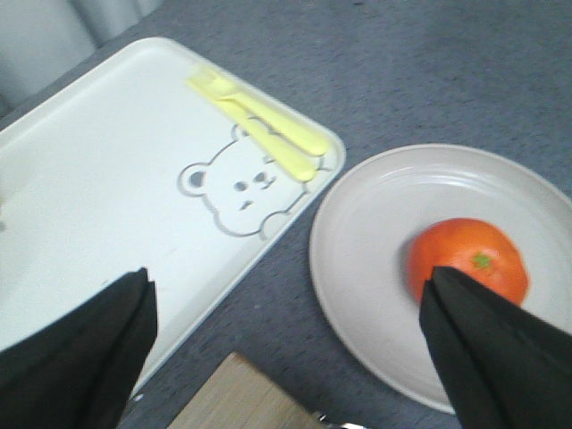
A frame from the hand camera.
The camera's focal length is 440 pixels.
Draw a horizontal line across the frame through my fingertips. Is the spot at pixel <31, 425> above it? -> No.
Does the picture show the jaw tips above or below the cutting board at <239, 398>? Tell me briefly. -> In the picture, the jaw tips are above the cutting board at <239, 398>.
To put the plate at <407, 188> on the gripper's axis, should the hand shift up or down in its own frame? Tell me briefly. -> Move the gripper down.
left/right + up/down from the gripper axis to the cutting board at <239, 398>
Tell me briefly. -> You'd go 1.0 in to the left and 5.3 in down.
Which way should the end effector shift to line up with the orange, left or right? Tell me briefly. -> For the orange, it's right.
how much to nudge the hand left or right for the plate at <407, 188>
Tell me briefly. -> It comes to 3.9 in to the right.
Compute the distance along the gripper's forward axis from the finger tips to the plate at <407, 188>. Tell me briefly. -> About 9.0 in along the axis.
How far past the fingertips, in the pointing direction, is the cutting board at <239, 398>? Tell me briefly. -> Approximately 4.3 in.
